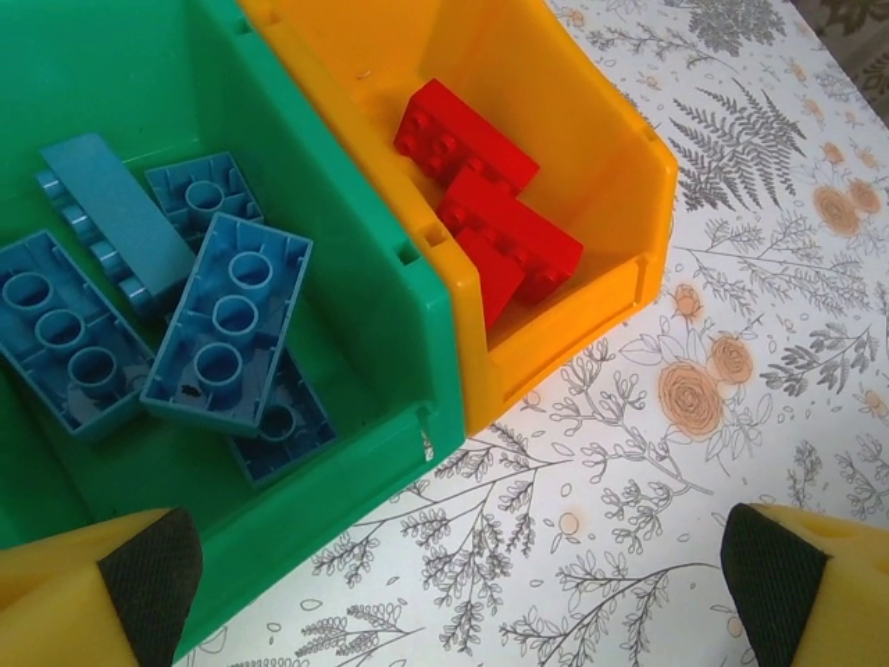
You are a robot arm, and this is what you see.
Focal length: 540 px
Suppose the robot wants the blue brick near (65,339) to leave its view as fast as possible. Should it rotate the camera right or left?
right
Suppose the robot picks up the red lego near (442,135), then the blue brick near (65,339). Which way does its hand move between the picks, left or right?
left
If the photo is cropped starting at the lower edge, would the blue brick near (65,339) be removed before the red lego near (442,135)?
yes
